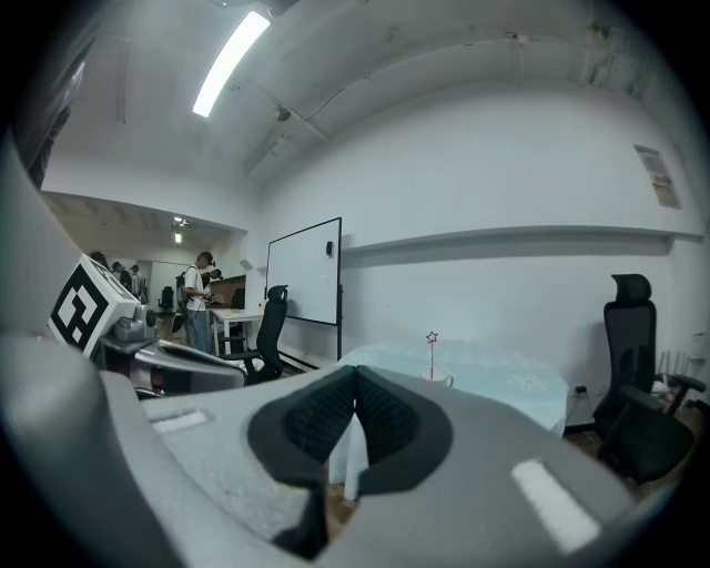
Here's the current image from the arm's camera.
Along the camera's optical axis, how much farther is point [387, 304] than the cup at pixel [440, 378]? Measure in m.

Approx. 0.97m.

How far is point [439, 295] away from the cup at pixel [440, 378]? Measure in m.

Approx. 0.84m.

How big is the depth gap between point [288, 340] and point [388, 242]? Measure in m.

Approx. 0.86m.

